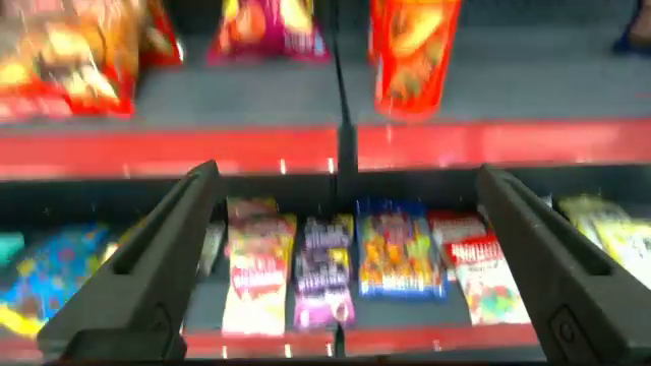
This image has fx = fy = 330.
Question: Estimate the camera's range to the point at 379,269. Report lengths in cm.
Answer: 62.9 centimeters.

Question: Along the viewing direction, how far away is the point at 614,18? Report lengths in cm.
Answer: 53.9 centimeters.

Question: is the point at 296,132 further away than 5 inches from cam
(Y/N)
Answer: Y.

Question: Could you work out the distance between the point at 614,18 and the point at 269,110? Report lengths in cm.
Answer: 60.6 centimeters.

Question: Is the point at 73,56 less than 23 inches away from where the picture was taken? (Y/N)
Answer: Y.

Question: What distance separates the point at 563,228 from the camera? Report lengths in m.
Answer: 0.091 meters.

